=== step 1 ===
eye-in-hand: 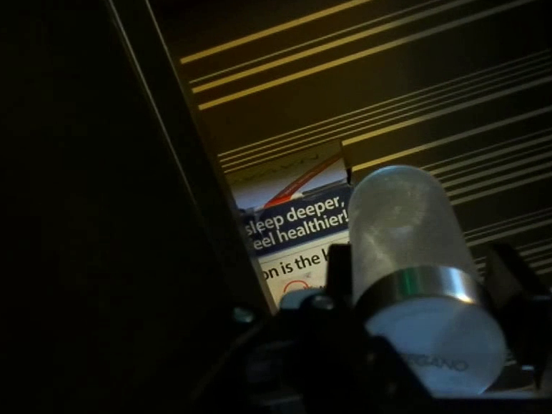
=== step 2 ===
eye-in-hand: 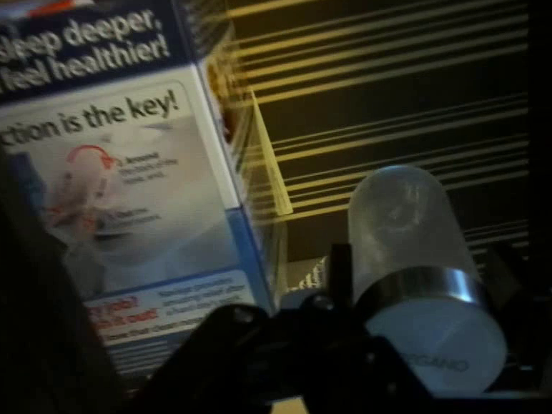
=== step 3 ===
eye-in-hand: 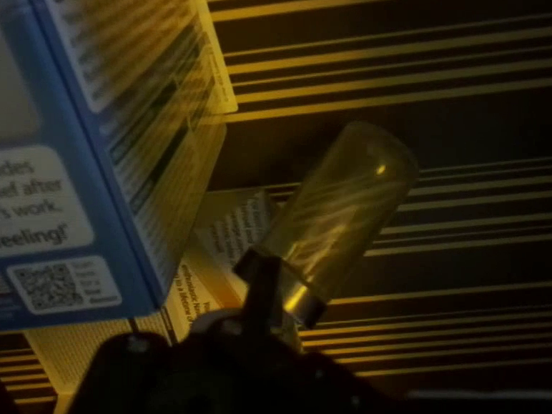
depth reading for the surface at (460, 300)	30.9 cm
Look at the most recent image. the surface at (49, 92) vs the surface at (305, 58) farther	The surface at (305, 58)
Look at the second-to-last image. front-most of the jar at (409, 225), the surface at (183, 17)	The jar at (409, 225)
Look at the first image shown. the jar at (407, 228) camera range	15.7 cm
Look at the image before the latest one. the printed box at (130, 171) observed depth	23.1 cm
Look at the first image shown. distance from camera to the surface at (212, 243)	26.6 cm
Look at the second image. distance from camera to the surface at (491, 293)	15.3 cm
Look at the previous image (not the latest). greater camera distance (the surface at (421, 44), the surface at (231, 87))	The surface at (421, 44)
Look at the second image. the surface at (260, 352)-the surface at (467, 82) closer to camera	The surface at (260, 352)
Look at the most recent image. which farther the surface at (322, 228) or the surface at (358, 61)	The surface at (358, 61)
